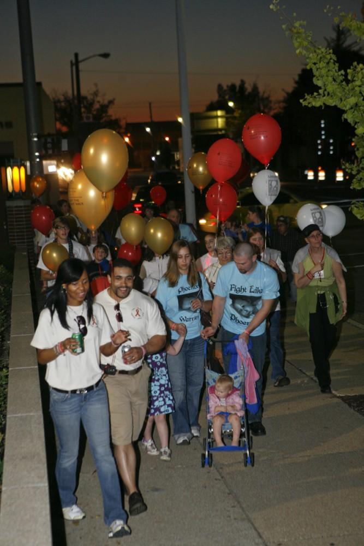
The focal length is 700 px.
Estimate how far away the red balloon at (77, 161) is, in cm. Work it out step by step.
Endpoints: (76, 153), (77, 171)
Actual span ≈ 35.8 cm
Apparent span = √((77 - 76)² + (171 - 153)²) = 18 px
Depth = focal length × actual span / apparent span = 700 × 35.8 / 18 = 1392.2 cm
